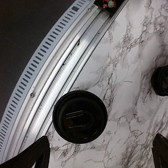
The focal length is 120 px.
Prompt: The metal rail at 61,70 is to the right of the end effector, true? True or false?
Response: false

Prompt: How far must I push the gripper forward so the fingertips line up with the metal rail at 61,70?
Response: approx. 207 mm

